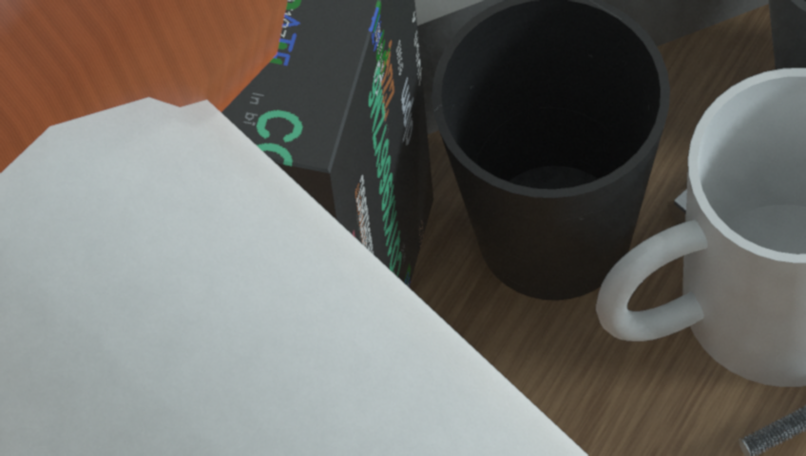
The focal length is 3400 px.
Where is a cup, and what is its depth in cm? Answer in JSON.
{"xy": [551, 131], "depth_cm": 117.6}
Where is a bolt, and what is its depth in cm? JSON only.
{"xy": [774, 433], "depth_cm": 113.1}
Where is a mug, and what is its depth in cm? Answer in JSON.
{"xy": [720, 267], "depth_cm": 109.7}
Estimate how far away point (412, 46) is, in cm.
108.7
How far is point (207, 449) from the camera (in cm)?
48.4
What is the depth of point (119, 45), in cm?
48.8
